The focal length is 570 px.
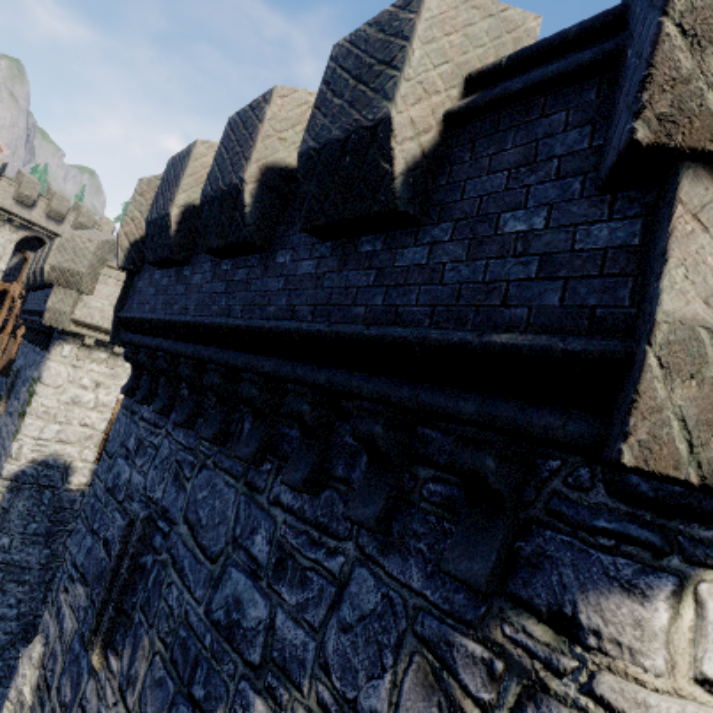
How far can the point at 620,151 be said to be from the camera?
97.4 inches

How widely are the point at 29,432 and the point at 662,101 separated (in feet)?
67.6

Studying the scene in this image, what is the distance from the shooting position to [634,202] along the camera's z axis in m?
2.70

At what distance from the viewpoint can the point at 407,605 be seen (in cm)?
384

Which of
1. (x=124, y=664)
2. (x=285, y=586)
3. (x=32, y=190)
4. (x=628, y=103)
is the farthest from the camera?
(x=32, y=190)

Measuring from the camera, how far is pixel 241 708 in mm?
4940

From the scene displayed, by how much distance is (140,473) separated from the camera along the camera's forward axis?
27.7 ft

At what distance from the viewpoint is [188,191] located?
26.2ft

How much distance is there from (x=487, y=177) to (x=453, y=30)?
1.37m

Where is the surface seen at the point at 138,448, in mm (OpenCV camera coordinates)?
(-3327, 1347, 8858)

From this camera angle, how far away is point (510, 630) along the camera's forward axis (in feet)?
10.6

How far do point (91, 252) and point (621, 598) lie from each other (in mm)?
18857

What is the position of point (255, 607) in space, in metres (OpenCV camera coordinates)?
(-0.87, 2.12, 5.18)

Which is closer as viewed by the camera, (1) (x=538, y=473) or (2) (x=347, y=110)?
(1) (x=538, y=473)

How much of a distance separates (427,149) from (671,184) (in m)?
1.91

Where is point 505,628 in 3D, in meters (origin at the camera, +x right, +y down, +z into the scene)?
(0.80, 1.44, 3.26)

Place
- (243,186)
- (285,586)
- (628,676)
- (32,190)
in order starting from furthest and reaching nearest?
1. (32,190)
2. (243,186)
3. (285,586)
4. (628,676)

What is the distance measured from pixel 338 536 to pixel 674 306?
3101 millimetres

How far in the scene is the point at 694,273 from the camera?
7.55 ft

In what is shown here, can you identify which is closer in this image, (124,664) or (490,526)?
(490,526)

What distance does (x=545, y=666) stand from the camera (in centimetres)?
304

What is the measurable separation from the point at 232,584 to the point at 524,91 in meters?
4.89

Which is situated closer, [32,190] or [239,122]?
[239,122]
